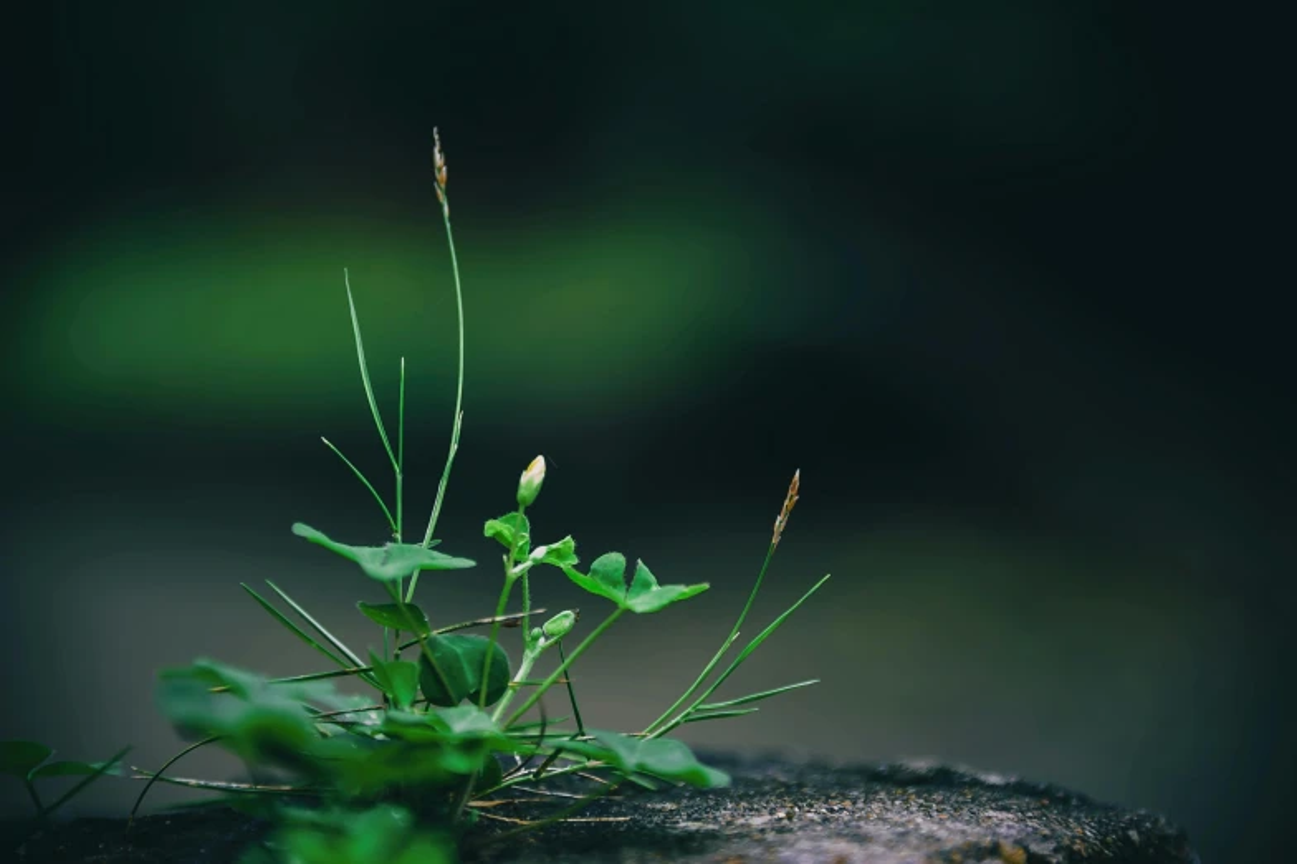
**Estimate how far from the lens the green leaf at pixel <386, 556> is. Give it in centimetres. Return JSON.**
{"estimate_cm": 18.5}

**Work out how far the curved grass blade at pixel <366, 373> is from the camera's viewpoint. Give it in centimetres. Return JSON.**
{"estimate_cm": 21.9}

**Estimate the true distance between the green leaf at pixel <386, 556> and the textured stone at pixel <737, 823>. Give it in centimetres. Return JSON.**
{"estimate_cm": 6.3}

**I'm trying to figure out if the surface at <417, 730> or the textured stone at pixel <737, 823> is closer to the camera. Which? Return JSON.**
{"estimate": "surface at <417, 730>"}

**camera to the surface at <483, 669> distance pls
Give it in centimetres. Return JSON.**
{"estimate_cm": 19.5}

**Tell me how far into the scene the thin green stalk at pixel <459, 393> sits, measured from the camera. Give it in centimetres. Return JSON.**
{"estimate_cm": 22.0}

